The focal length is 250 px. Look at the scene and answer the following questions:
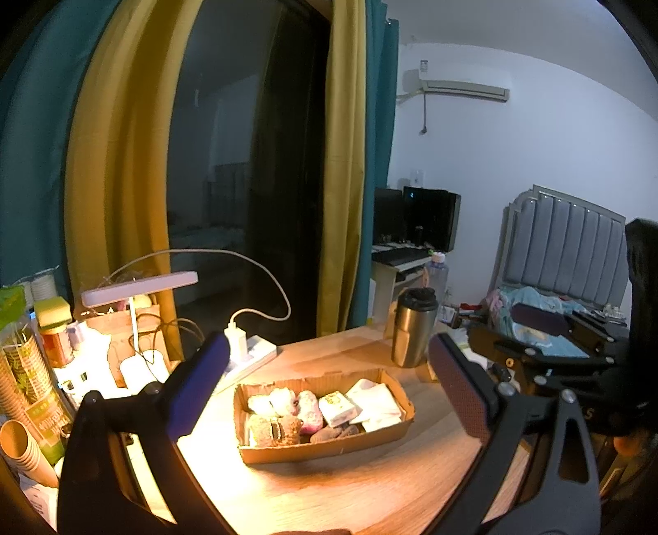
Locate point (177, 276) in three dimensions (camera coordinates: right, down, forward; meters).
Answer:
(-0.178, 0.012, 0.262)

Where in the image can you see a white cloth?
[376, 403]

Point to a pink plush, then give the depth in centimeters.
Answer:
(309,412), 34.7 centimeters

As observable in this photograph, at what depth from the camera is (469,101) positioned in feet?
5.191

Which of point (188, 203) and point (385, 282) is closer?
point (188, 203)

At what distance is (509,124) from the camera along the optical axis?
1450mm

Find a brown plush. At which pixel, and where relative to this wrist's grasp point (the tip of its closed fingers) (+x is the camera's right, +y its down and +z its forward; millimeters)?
(274, 430), offset (-71, 186, 150)

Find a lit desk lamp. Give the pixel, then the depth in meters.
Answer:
[140,288], 0.221 meters

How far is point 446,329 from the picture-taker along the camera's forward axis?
657 millimetres

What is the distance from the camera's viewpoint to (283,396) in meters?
0.351

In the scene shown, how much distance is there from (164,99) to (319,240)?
815mm

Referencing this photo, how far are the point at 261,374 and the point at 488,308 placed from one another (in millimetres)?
1871

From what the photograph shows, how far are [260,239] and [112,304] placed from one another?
739 mm

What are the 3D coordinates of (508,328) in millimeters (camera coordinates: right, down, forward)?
(1027, 351, 1128)

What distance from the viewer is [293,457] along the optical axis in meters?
0.277

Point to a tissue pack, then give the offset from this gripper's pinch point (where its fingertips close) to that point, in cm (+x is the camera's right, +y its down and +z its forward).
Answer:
[339, 405], offset (2.0, 18.1, 21.7)

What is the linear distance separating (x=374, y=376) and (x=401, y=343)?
116 millimetres

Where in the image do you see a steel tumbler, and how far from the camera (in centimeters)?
[411,329], 47.9 centimeters

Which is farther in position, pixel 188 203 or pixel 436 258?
pixel 188 203

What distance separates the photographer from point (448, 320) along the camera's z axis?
2.040 meters

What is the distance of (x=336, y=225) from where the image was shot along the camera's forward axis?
39.75 inches

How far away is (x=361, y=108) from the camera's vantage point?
936 mm

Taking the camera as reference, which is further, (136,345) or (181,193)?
(181,193)
